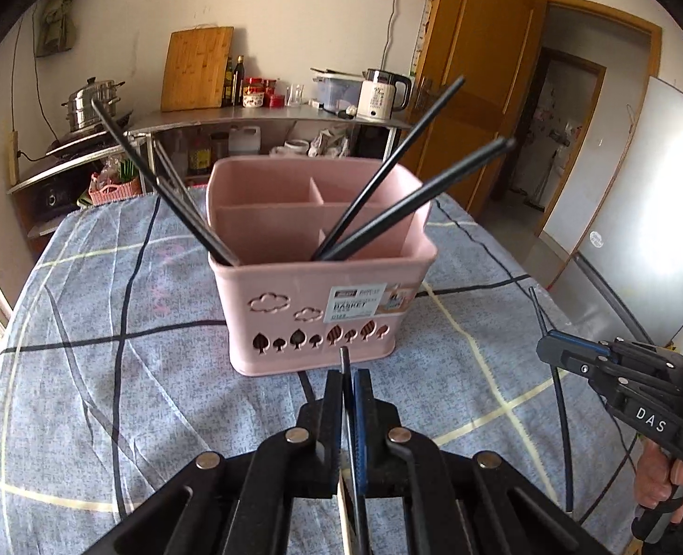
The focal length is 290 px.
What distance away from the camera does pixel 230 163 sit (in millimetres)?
188

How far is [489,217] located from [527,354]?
2.533 metres

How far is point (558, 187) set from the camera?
6.834ft

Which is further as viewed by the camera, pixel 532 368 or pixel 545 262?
pixel 545 262

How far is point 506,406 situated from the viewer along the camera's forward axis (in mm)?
217

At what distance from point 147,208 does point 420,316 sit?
42.4 centimetres

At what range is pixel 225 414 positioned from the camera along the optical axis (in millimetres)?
181

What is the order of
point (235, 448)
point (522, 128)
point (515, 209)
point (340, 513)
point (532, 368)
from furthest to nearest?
point (515, 209) > point (522, 128) > point (532, 368) > point (235, 448) > point (340, 513)

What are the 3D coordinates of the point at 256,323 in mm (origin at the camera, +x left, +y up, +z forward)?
(56, -30, 183)

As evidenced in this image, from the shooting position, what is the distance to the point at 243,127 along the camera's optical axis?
119.4cm

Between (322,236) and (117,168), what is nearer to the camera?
(322,236)

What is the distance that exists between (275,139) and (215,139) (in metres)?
0.330

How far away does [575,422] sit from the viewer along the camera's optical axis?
0.672 feet

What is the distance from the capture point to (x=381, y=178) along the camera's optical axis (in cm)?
14.7

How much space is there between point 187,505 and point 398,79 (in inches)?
52.06

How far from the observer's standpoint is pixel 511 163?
2.679m

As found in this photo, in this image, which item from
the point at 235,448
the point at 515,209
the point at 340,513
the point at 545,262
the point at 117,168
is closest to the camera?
the point at 340,513

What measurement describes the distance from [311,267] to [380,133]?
1.400 meters

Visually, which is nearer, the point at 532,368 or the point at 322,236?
the point at 322,236

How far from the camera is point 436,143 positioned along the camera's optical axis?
135.2 cm

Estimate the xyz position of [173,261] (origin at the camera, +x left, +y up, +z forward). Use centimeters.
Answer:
(19.1, 2.2, 29.0)

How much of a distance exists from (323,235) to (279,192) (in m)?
0.054

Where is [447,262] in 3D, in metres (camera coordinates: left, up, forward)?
(-0.143, 0.023, 0.371)
